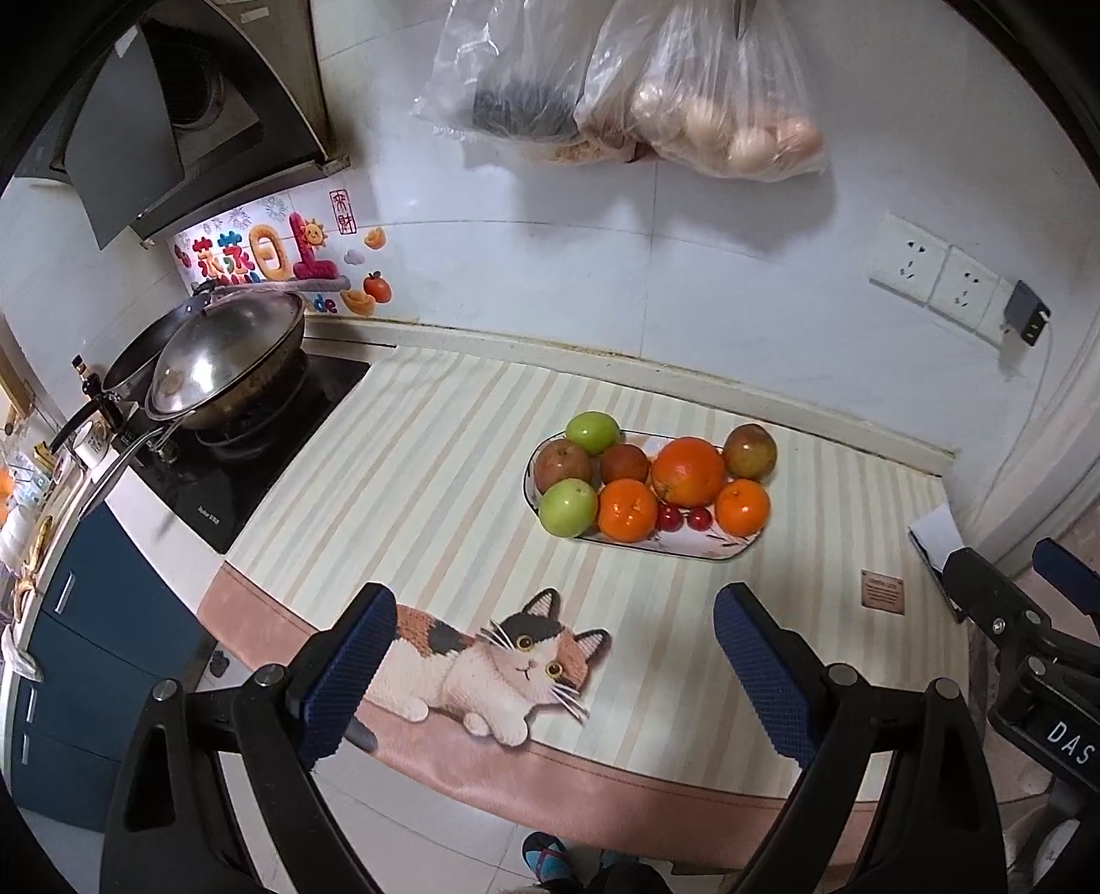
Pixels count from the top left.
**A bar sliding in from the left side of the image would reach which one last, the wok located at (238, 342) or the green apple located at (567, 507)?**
the green apple

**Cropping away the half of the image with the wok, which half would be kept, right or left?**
right

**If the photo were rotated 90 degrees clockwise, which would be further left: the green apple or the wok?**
the green apple

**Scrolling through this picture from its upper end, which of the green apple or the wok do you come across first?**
the wok

